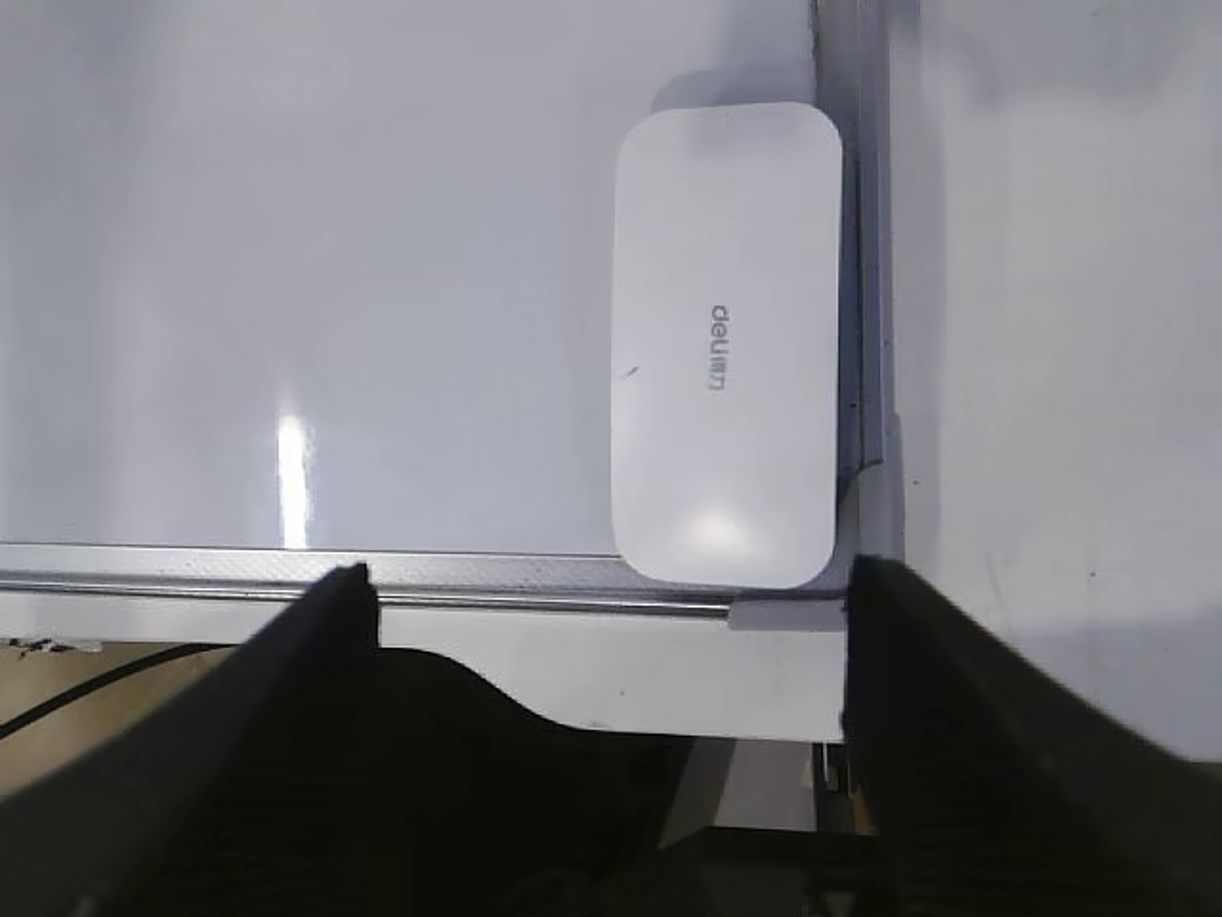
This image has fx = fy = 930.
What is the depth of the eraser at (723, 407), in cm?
28.2
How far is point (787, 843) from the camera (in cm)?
31.3
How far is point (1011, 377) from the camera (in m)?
0.296
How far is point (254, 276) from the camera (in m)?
0.351
